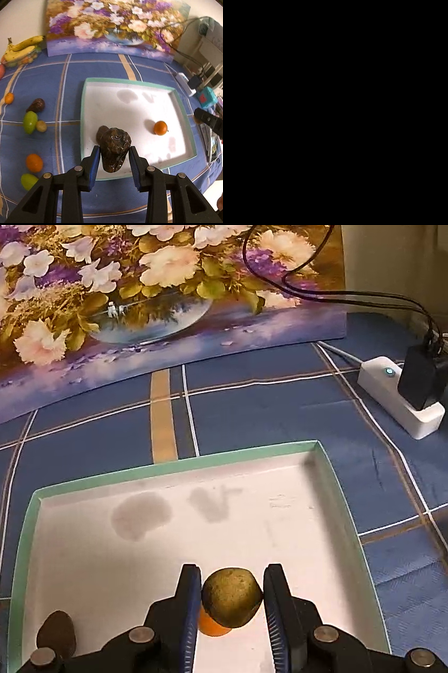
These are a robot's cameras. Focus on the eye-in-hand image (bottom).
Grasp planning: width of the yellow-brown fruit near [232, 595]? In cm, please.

roughly 2.3 cm

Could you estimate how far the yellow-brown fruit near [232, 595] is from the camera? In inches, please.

roughly 4.4 in

